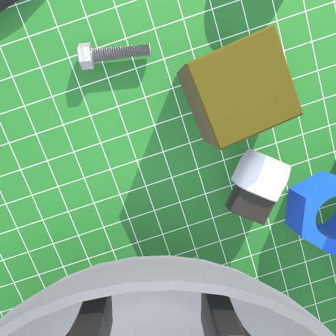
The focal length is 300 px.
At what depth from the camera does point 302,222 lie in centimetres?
13.6

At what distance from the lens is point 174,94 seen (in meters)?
0.14

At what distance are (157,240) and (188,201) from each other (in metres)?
0.03

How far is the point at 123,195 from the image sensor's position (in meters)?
0.14

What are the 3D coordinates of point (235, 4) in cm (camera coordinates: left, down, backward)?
(-2.9, -7.2, -13.2)

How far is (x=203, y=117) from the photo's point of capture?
113 mm

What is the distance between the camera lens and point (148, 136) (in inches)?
5.53

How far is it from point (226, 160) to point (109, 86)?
0.214 feet

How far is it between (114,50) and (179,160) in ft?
0.19

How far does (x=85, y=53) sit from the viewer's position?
0.12 meters

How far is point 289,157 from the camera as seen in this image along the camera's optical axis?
0.15 meters

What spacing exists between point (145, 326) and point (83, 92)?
12.2 cm

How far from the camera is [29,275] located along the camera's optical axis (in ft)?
0.49

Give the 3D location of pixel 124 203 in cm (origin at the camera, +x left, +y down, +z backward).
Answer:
(2.1, 1.7, -14.6)
